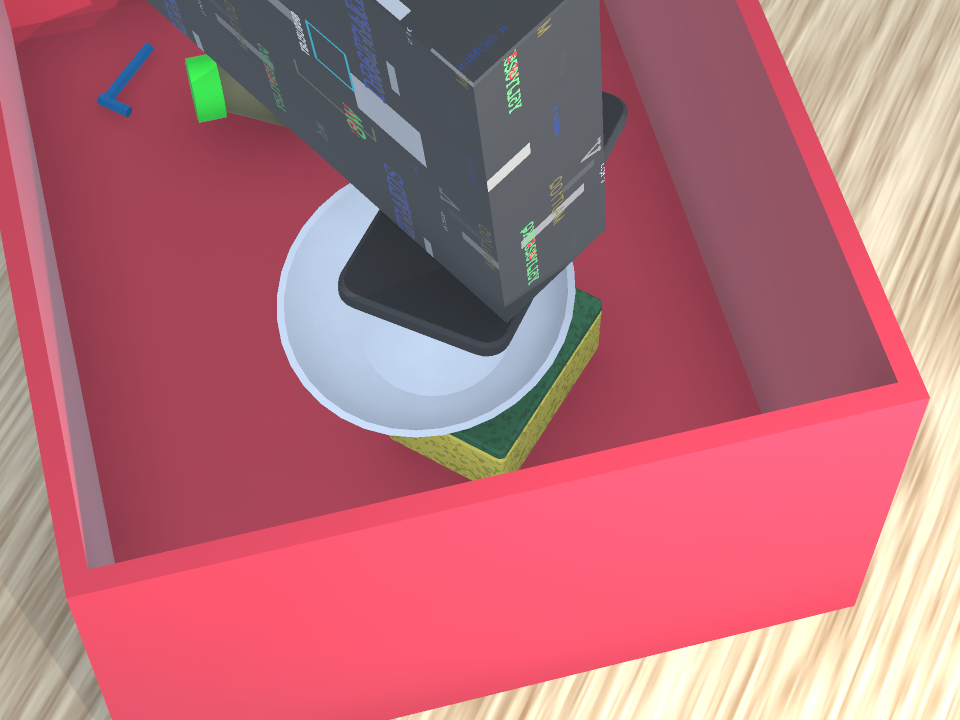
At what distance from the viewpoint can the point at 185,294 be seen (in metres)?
0.959

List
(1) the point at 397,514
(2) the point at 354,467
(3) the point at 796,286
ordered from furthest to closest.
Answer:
(2) the point at 354,467 > (3) the point at 796,286 > (1) the point at 397,514

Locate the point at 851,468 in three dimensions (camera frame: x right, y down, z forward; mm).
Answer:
(134, 39, 771)

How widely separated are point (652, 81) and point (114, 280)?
262 mm

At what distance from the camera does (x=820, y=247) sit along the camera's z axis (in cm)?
79.5

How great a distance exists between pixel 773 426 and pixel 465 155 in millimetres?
141

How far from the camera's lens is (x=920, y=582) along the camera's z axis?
0.890 m

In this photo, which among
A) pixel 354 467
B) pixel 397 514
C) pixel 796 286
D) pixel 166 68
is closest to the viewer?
pixel 397 514

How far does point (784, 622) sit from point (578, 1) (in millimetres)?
319

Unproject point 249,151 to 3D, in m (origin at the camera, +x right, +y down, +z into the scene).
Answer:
(-0.108, -0.097, 1.001)

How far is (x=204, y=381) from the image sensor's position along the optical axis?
3.070ft

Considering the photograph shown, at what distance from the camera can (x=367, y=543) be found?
2.367 feet

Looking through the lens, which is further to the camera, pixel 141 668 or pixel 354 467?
pixel 354 467

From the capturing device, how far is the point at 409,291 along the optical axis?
2.725ft

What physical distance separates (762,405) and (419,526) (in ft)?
0.824

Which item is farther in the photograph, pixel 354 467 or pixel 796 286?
pixel 354 467

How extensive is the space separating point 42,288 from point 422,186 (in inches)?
5.96

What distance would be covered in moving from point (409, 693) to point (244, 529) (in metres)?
0.109

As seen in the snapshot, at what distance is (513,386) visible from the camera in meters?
0.866

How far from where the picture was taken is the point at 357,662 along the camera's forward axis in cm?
80.2

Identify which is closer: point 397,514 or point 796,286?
point 397,514

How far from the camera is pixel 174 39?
103.6 cm

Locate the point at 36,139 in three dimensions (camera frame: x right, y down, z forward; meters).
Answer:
(-0.208, -0.103, 1.004)
